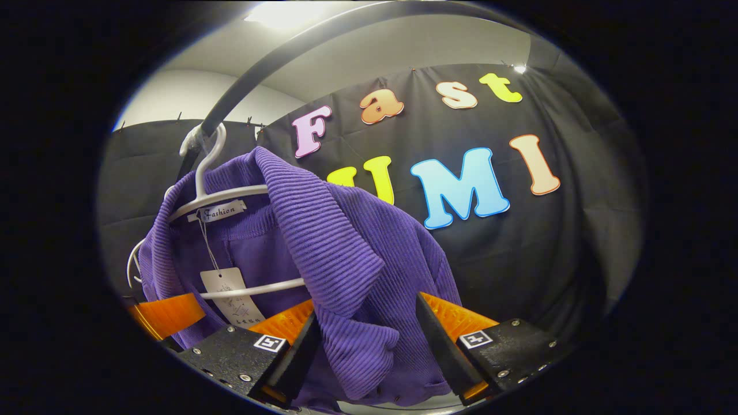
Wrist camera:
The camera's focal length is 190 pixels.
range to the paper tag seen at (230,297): 10.4 centimeters
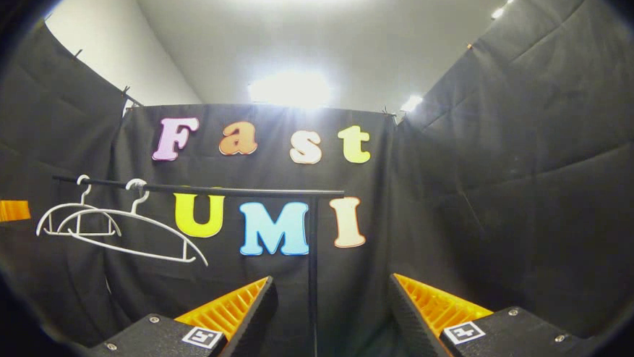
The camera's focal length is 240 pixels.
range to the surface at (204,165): 127.1 centimeters
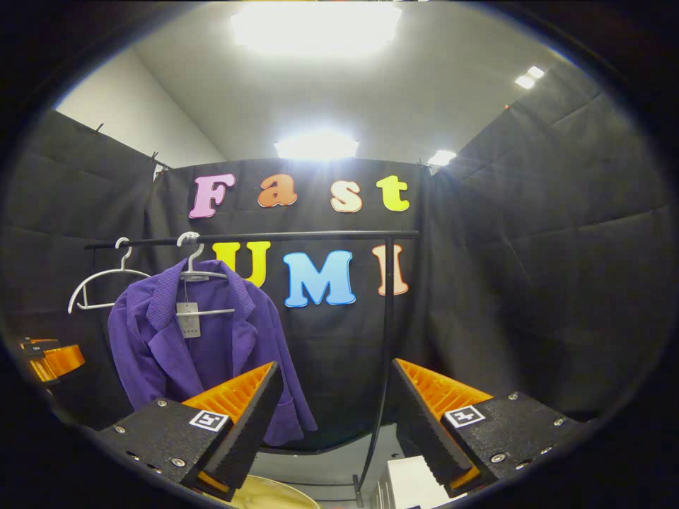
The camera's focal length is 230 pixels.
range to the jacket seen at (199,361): 39.9 centimeters
